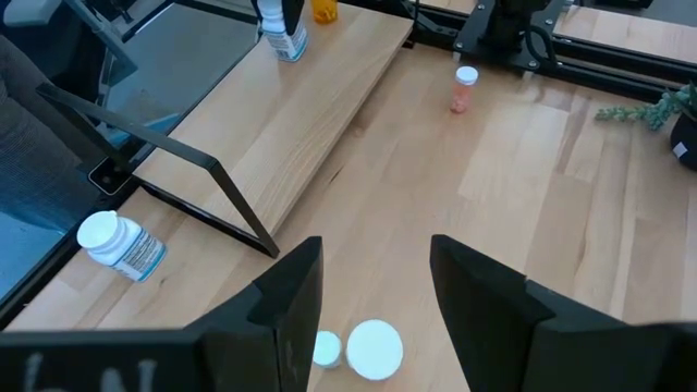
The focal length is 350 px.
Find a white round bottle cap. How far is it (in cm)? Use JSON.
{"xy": [374, 344], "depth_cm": 28.4}
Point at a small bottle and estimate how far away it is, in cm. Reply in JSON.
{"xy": [117, 241], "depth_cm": 34.3}
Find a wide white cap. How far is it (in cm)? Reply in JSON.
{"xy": [98, 228], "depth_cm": 33.9}
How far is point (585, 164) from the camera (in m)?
0.434
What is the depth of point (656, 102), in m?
0.469
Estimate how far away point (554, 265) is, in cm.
37.3
